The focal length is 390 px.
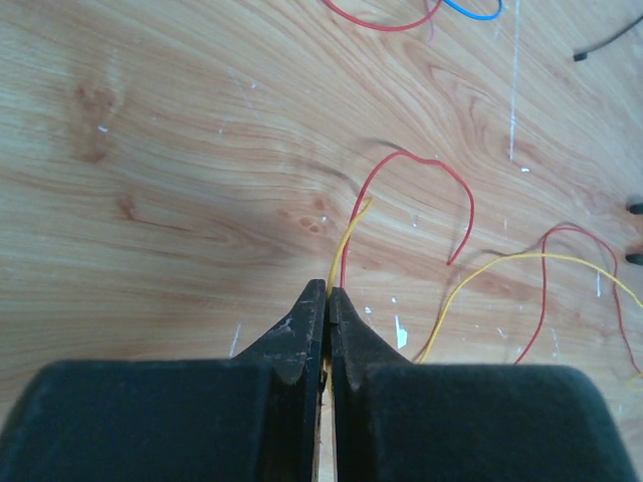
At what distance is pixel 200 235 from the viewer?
0.482 feet

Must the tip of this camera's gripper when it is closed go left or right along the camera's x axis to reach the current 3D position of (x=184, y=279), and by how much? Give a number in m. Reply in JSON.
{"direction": "left", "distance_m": 0.052}

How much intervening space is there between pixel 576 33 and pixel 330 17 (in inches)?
10.21

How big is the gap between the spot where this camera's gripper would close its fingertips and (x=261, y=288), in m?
0.029

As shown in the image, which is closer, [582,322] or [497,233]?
[497,233]

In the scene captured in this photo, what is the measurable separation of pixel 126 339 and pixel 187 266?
3.2 centimetres

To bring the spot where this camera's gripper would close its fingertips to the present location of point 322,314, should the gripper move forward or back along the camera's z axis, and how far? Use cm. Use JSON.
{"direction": "back", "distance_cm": 3.8}

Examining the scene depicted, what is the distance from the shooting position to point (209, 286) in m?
0.149

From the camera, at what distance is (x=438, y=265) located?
22.5cm

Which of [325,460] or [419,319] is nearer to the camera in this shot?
[325,460]

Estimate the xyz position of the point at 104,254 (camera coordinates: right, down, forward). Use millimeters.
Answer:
(-74, 3, 129)

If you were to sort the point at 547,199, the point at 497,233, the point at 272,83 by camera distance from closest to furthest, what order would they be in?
1. the point at 272,83
2. the point at 497,233
3. the point at 547,199

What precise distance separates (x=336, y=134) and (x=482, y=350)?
0.168 metres

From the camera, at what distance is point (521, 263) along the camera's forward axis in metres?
0.277

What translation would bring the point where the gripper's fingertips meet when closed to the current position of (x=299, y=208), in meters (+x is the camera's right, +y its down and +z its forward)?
(-0.011, -0.034, 0.022)

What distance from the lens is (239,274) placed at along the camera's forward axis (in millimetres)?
156

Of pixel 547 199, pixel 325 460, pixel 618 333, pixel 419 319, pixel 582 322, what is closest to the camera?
pixel 325 460

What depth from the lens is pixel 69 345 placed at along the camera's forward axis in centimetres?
12.4

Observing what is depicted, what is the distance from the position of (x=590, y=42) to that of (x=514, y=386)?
1.362 ft

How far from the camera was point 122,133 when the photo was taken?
0.131m

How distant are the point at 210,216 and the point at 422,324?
0.431 feet

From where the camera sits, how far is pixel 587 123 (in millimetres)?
335

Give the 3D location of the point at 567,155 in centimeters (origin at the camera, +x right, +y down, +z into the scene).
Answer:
(19.4, -7.3, 31.5)

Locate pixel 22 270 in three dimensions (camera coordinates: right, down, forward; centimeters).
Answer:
(-9.2, 0.8, 11.6)

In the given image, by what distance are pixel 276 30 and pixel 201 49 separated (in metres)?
0.036

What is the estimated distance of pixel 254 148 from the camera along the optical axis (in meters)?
0.159

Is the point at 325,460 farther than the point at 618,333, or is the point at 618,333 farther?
the point at 618,333
